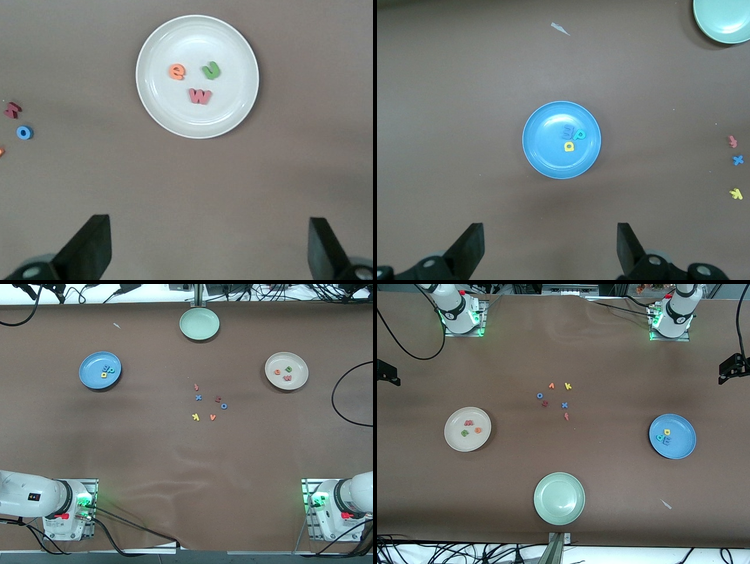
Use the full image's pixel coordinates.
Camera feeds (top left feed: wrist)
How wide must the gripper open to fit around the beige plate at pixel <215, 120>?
I'd estimate 20cm.
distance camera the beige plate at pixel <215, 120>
The beige plate at pixel <215, 120> sits about 57cm away.
